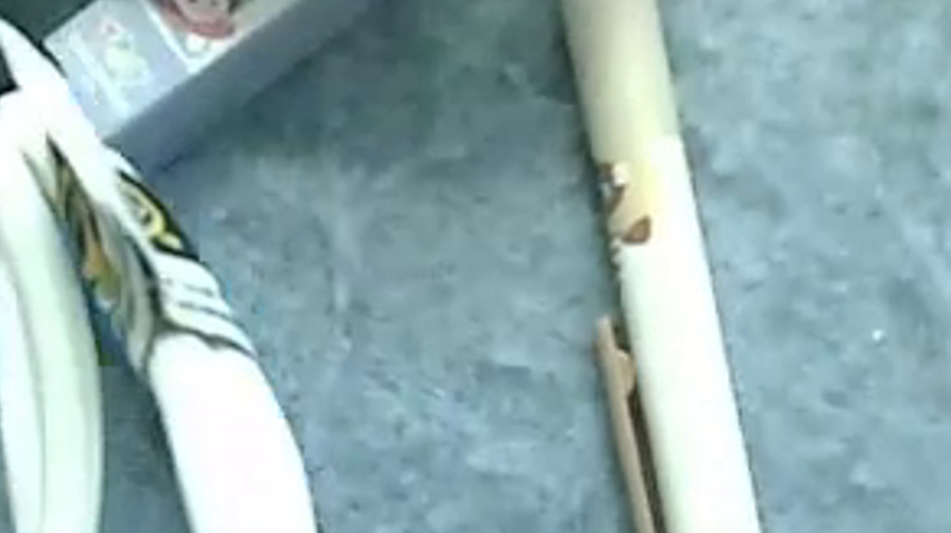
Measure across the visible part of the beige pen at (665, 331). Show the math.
True size ≈ 1.4 cm
Edge pixels: (597, 345), (716, 322)
Size in pixels = √((716 - 597)² + (345 - 322)²) = 121 px
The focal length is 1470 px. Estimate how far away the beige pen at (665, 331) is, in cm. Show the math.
Distance = focal length · true size / size in pixels = 1470 · 1.4 / 121 = 17.0 cm
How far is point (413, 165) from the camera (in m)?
0.18
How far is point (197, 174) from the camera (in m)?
0.19
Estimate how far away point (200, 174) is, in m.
0.19
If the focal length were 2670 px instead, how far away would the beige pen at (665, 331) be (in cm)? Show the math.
Distance = focal length · true size / size in pixels = 2670 · 1.4 / 121 = 30.9 cm
